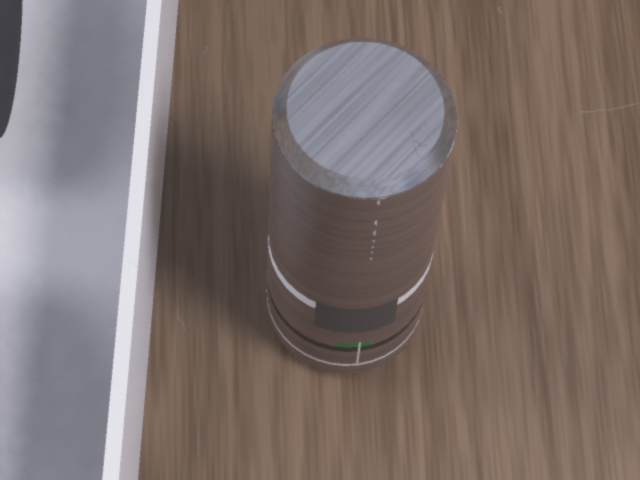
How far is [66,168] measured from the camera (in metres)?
0.71

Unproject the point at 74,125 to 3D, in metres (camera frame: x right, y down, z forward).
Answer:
(-0.087, -0.041, 0.718)

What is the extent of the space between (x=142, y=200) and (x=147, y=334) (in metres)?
0.07

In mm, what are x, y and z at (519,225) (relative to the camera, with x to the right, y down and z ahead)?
(70, -5, 709)

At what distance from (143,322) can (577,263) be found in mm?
157

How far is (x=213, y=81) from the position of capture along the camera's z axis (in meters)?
0.73

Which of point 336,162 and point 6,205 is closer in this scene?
point 336,162

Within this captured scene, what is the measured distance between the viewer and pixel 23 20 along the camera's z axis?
0.74 meters

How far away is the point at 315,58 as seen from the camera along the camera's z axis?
1.903ft

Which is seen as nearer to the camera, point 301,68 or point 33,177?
point 301,68

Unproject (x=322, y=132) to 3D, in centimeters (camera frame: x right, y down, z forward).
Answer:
(0.1, -3.0, 56.9)

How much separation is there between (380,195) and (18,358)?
0.560 ft

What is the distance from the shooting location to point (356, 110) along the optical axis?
0.57 meters

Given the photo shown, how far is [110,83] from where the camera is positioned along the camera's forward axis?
726 millimetres

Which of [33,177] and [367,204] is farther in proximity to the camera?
[33,177]

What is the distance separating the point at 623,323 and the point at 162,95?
0.18 metres

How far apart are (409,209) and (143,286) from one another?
107 millimetres

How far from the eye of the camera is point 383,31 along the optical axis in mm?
744

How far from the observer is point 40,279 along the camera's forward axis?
69.0cm

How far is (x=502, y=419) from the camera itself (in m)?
0.68

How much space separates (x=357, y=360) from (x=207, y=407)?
53 millimetres
